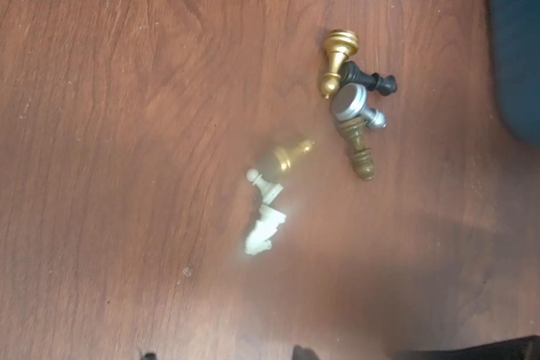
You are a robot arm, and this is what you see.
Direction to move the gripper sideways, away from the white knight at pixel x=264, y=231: left.
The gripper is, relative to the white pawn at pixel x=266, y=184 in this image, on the left.
